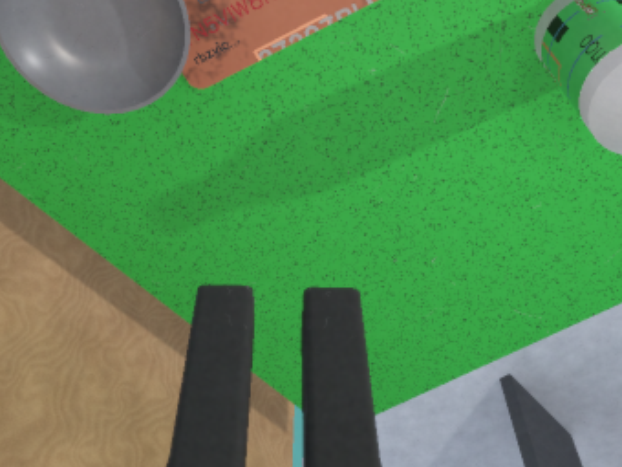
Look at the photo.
Prompt: camera to the bowl at (88,17) distance pls
1: 36.7 cm
2: 12.6 cm
3: 18.0 cm
4: 25.7 cm
Response: 1

Prompt: Is the point at (438,136) less than 59 cm out from the lens?
1: Yes
2: No
Response: 1

Prompt: Say how far the point at (580,352) is from the point at (11,70).
1: 81.9 cm
2: 37.7 cm
3: 387.2 cm
4: 178.1 cm
Response: 4

Prompt: Any idea how far the bowl at (88,17) is from the point at (438,136)?
1: 41.8 cm
2: 13.5 cm
3: 23.8 cm
Response: 3

Prompt: distance from camera to the point at (11,70)?
1: 392.0 cm
2: 85.1 cm
3: 182.6 cm
4: 39.6 cm
Response: 4

Prompt: Tell me how far into the scene the point at (128,222) sits, measured from the camera.
1: 47.7 cm
2: 67.3 cm
Response: 1

Prompt: Depth reading at the point at (163,389)?
1: 110.7 cm
2: 57.6 cm
Response: 2

Prompt: Looking at this photo, what's the depth of the point at (588,57)?
1: 16.3 cm
2: 8.4 cm
3: 31.6 cm
Response: 3

